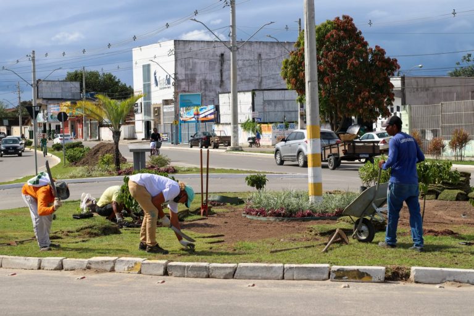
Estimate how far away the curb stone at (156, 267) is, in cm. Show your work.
Endpoints: (140, 267), (167, 268)
True size ≈ 33.5 cm
Size in pixels = √((167 - 140)² + (268 - 267)²) = 27 px
Focal length ≈ 670 px
Distance = focal length · true size / size in pixels = 670 · 33.5 / 27 = 831.3 cm
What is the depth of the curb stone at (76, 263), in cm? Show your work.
Endpoints: (62, 264), (87, 264)
True size ≈ 32.8 cm
Size in pixels = 87 - 62 = 25 px
Distance = focal length · true size / size in pixels = 670 · 32.8 / 25 = 879.0 cm
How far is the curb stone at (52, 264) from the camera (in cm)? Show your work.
Endpoints: (40, 263), (62, 264)
True size ≈ 30.1 cm
Size in pixels = √((62 - 40)² + (264 - 263)²) = 22 px
Distance = focal length · true size / size in pixels = 670 · 30.1 / 22 = 916.7 cm
